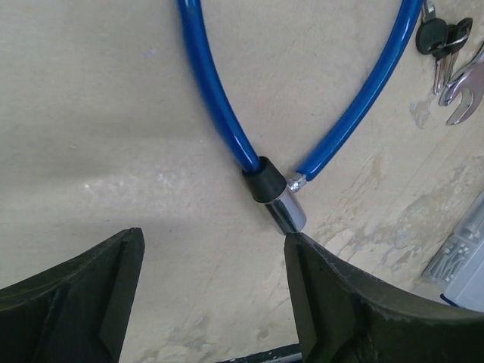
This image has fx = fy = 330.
If the two vertical halves of the frame changed places, would the wrench seen at [466, 83] be found to the right of the centre line?
(A) yes
(B) no
=> B
Suppose the key seen at [460, 30] were carried across to the other side of the gripper. Would the gripper then be to the left of it, as the camera sees it?
(A) yes
(B) no
=> B
If the image were mistakenly rotated 180 degrees, which side of centre would the wrench seen at [466, 83] land on, right or left?
(A) right
(B) left
=> B
